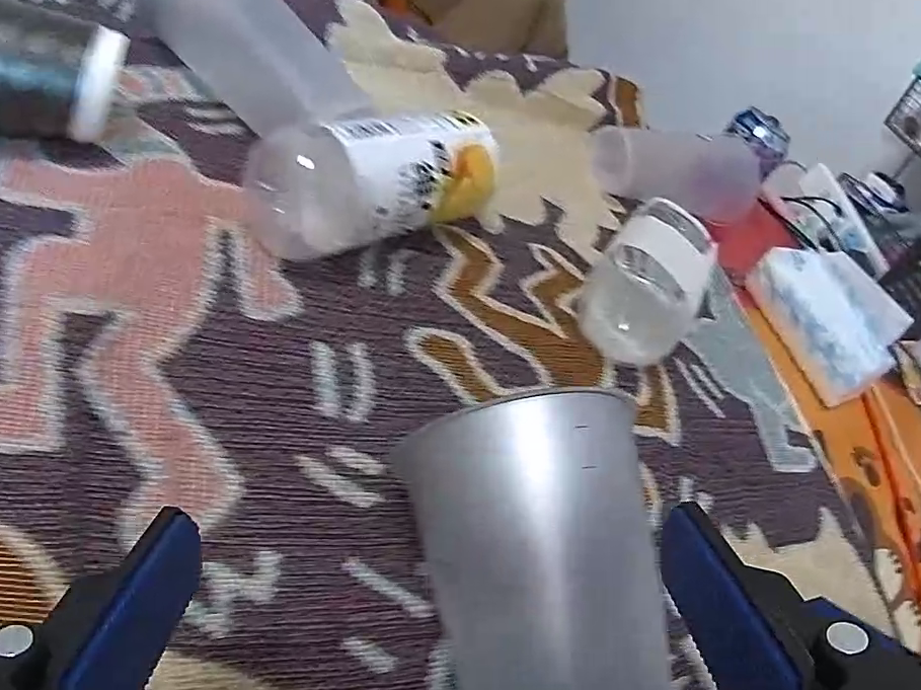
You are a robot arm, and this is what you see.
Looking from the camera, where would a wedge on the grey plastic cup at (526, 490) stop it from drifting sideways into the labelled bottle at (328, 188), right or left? left
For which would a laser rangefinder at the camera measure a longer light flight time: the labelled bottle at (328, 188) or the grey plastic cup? the labelled bottle
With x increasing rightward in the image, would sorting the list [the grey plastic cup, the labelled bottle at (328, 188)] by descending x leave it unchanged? yes
